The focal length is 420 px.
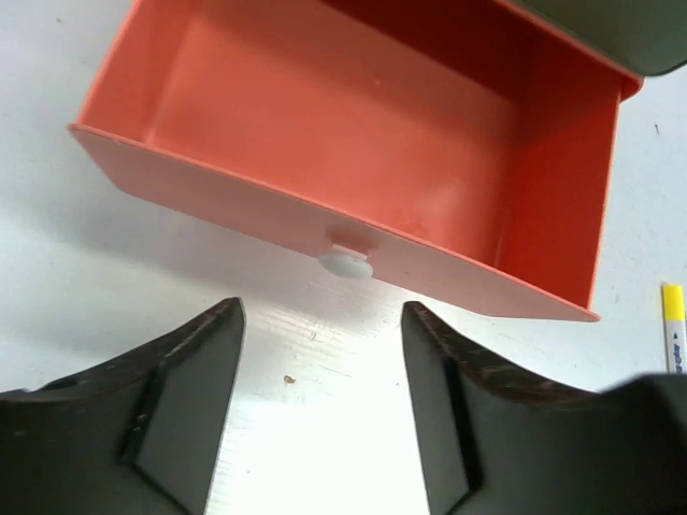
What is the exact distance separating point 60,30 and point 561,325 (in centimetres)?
38.9

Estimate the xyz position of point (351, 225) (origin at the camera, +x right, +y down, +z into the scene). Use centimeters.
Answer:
(0.2, -1.0, 13.4)

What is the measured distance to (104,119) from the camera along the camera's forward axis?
0.13 m

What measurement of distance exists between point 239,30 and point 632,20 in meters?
0.15

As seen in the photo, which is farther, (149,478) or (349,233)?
(349,233)

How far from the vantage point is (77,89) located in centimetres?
24.0

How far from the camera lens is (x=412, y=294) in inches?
11.27

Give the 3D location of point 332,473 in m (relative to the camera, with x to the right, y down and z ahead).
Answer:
(-0.006, 0.129, 0.250)

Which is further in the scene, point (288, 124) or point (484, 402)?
point (288, 124)

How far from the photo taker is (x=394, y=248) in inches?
5.69

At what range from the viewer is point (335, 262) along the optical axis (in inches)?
6.21

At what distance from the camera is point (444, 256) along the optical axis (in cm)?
13.7

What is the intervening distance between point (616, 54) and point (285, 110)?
0.440 feet

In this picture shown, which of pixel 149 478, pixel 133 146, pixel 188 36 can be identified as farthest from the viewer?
pixel 188 36

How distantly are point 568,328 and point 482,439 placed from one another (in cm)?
29.9

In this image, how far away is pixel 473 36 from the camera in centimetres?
23.1

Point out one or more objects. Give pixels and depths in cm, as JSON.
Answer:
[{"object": "orange-red drawer", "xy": [355, 140], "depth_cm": 20.4}]

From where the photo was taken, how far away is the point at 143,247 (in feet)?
0.78
